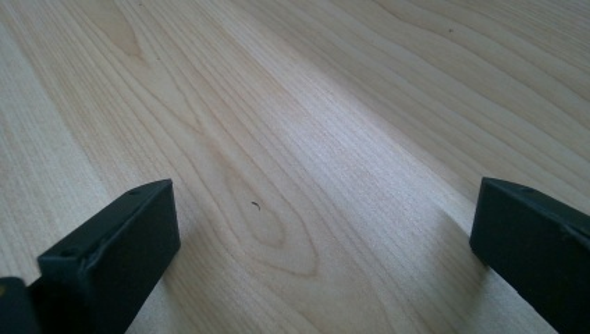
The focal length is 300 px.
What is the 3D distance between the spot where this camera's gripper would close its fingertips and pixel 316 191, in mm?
35

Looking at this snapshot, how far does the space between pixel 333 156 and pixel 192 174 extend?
3.8cm

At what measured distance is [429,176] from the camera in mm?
80

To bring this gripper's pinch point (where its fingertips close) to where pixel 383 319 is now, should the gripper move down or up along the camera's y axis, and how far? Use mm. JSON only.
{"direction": "down", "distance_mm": 26}

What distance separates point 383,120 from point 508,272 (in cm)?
4.8

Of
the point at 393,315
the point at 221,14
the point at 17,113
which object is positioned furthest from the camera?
the point at 221,14

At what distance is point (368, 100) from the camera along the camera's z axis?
91 millimetres

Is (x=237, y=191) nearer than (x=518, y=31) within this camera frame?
Yes

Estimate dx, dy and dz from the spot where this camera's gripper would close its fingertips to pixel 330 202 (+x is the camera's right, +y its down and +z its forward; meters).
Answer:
(0.000, 0.002, -0.036)

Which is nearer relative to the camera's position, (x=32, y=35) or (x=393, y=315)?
(x=393, y=315)

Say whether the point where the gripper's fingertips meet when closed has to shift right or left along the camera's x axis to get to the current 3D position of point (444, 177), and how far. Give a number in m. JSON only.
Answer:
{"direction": "right", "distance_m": 0.031}

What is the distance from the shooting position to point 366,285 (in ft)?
0.221

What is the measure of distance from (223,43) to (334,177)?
60mm

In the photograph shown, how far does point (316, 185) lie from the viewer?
0.078 meters

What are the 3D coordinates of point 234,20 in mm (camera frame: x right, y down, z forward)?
(-21, -52, 106)

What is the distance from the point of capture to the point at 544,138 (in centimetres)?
8.6

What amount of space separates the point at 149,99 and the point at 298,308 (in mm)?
72

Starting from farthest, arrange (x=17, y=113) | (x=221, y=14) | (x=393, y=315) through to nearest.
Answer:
(x=221, y=14) → (x=17, y=113) → (x=393, y=315)

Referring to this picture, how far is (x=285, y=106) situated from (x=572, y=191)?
8.0 cm

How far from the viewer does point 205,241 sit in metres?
0.072

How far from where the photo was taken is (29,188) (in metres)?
0.077

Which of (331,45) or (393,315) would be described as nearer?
(393,315)

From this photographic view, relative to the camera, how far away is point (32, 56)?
9.8 centimetres

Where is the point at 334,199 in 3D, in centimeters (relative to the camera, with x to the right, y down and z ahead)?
(1.0, 0.8, 7.7)

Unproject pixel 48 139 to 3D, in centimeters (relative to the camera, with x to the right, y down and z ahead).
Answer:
(-6.9, -0.7, 8.4)

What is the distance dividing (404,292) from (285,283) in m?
0.026

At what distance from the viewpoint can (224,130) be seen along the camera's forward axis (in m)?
0.086
